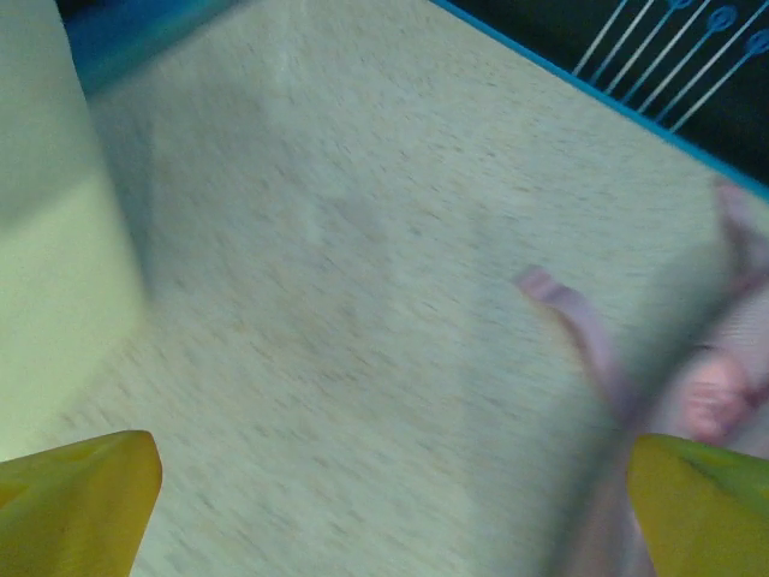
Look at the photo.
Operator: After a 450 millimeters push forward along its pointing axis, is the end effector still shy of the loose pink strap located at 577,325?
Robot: nope
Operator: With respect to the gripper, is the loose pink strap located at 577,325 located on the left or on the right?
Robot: right
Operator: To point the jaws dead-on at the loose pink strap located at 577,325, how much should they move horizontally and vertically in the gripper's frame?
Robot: right 122 millimeters, down 89 millimeters
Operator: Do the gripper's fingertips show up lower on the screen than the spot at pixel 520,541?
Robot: nope
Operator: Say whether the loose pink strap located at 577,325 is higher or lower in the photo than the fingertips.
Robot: higher
